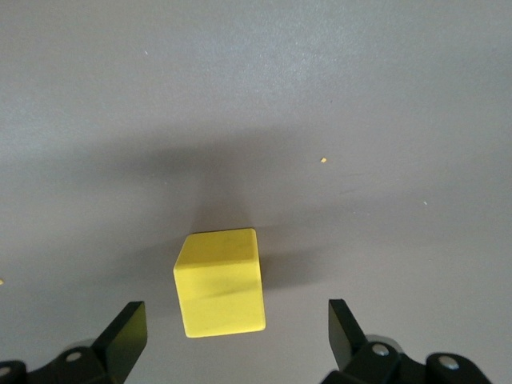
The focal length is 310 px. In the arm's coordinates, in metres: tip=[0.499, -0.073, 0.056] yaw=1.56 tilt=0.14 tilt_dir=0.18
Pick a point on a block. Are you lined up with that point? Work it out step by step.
Block: at (220, 282)
Where the gripper would land: (238, 283)
Error right in the image ≈ -0.011 m
Error up in the image ≈ 0.000 m
Image right, in the arm's axes = (cos(yaw), sin(yaw)) = (cos(1.56), sin(1.56)) = (0.011, 1.000)
Image up, in the arm's axes = (-sin(yaw), cos(yaw)) = (-1.000, 0.011)
Move = error right · image right + error up · image up = -0.011 · (0.011, 1.000) + 0.000 · (-1.000, 0.011) = (0.000, -0.011) m
New position = tip + move = (0.499, -0.073) + (0.000, -0.011) = (0.499, -0.084) m
Length of the move = √(0.000² + (-0.011)²) = 0.011 m
Lined up (within 0.02 m)? 0.011 < 0.02, so yes
